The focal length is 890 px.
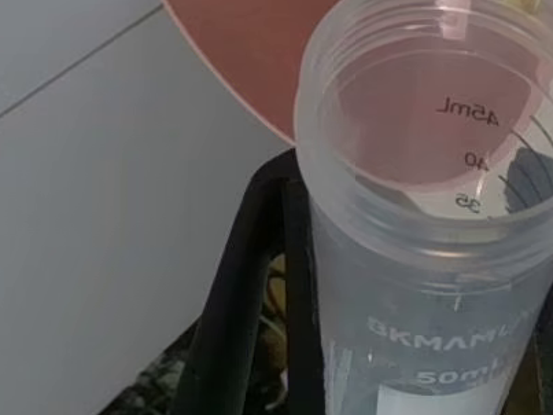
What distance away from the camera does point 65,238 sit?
1.761 feet

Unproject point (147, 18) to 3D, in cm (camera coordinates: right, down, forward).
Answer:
(-6.4, -9.6, 45.7)

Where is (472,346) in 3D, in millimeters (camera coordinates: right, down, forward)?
(24, 17, 108)

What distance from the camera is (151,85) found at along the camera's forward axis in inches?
19.70

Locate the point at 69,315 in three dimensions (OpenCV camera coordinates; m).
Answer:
(-0.139, 0.073, 0.614)

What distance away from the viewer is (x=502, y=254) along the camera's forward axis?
93 mm

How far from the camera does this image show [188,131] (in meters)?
0.57

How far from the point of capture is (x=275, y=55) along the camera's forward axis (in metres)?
0.30

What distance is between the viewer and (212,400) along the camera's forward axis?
0.09 metres

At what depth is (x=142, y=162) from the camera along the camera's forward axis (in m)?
0.55

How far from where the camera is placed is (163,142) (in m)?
0.56

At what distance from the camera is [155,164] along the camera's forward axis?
568 millimetres
